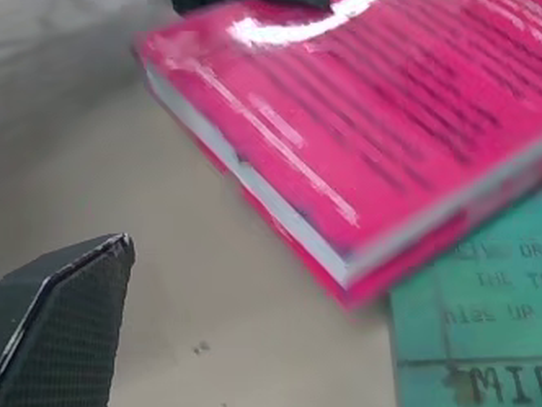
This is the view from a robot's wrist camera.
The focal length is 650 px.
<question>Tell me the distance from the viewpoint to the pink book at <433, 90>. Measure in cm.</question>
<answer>27.7 centimetres.</answer>
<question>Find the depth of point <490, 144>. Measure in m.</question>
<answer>0.255 metres.</answer>
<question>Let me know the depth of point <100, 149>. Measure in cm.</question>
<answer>36.6 centimetres.</answer>
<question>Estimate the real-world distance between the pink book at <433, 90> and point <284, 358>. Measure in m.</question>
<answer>0.131 metres.</answer>
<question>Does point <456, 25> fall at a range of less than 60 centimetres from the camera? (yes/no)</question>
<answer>Yes.</answer>
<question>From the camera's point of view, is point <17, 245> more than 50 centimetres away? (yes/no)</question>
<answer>No.</answer>
